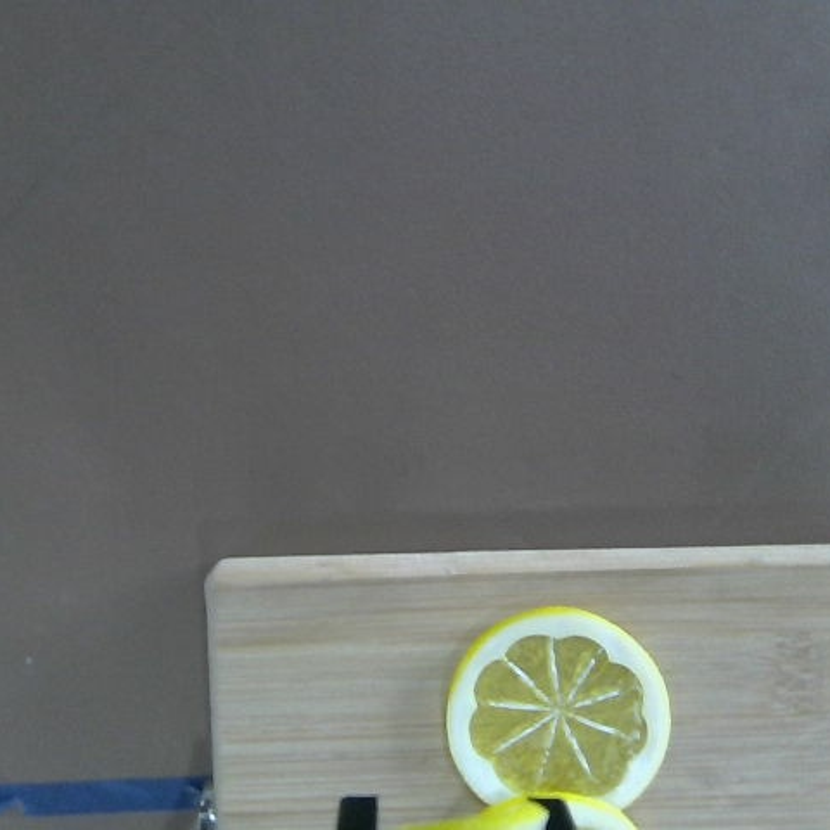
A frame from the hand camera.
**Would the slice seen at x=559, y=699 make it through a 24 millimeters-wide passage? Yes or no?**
No

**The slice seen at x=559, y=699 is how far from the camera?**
208 millimeters

